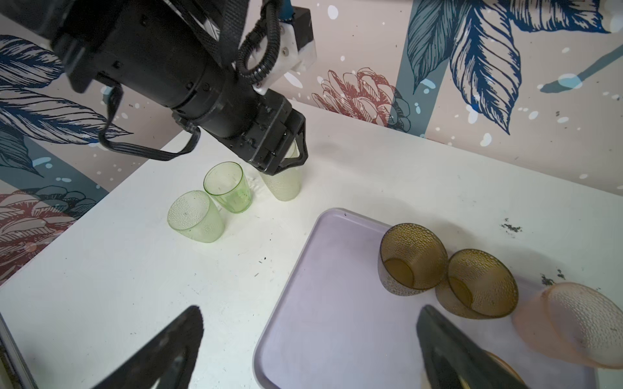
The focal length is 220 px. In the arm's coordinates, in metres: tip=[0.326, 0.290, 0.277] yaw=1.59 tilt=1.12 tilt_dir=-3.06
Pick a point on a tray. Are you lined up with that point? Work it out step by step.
Tray: at (338, 338)
Spot straight below the gripper: (333, 350)
Offset right in the image: about 0.008 m
Offset up in the image: about 0.014 m
Image right, in the arm's axes = (cos(yaw), sin(yaw)) = (cos(1.59), sin(1.59)) = (-0.019, 1.000)
Image up, in the arm's axes = (-sin(yaw), cos(yaw)) = (-1.000, -0.019)
Move = offset right * image right + offset up * image up = 0.008 * (-0.019, 1.000) + 0.014 * (-1.000, -0.019) = (-0.014, 0.008) m
Target = tip + move = (0.326, 0.290) + (-0.014, 0.008) = (0.312, 0.298) m
Length of the move = sqrt((-0.014)^2 + 0.008^2) = 0.016 m
Lined up (within 0.02 m)? 0.016 < 0.02, so yes
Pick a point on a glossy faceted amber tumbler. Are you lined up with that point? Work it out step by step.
Glossy faceted amber tumbler: at (412, 253)
Spot straight below the gripper: (333, 350)
Offset right in the image: about 0.124 m
Offset up in the image: about 0.107 m
Image right, in the arm's axes = (cos(yaw), sin(yaw)) = (cos(1.59), sin(1.59)) = (-0.019, 1.000)
Image up, in the arm's axes = (-sin(yaw), cos(yaw)) = (-1.000, -0.019)
Move = offset right * image right + offset up * image up = 0.124 * (-0.019, 1.000) + 0.107 * (-1.000, -0.019) = (-0.109, 0.122) m
Target = tip + move = (0.326, 0.290) + (-0.109, 0.122) = (0.217, 0.412) m
Length of the move = sqrt((-0.109)^2 + 0.122^2) = 0.164 m
Lined up (within 0.02 m)? 0.164 >= 0.02, so no
